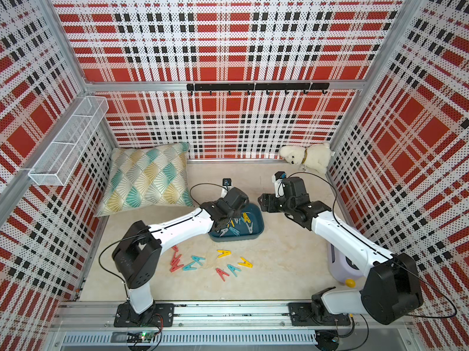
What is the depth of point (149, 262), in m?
0.452
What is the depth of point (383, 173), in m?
0.856
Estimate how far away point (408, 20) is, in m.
0.732
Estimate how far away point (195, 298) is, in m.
0.796
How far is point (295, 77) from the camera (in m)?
0.912
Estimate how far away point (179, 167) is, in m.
1.033
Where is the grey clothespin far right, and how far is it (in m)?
(251, 228), 0.954 m
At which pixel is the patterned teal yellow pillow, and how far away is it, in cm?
(153, 176), 94.7 cm
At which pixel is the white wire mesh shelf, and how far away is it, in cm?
(54, 166), 70.1 cm
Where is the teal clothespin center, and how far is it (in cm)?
(234, 268), 85.1 cm
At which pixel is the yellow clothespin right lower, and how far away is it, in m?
(245, 262), 0.869 m
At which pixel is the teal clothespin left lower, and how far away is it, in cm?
(186, 267), 85.0 cm
